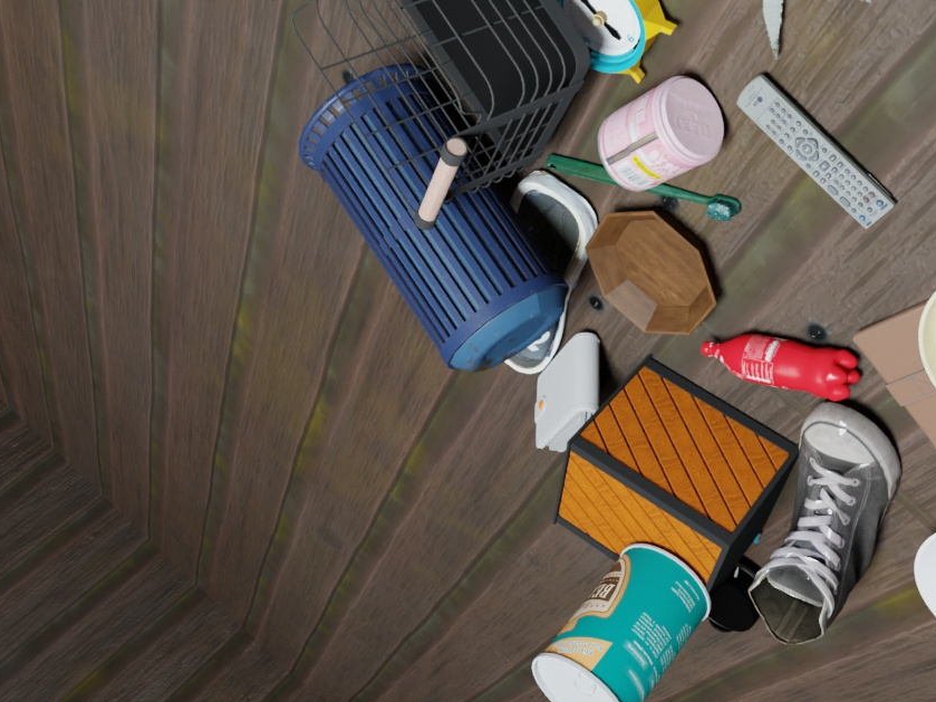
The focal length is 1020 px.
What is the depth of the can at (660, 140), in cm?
78.3
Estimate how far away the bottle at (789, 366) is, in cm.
87.6
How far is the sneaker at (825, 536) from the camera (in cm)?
91.6
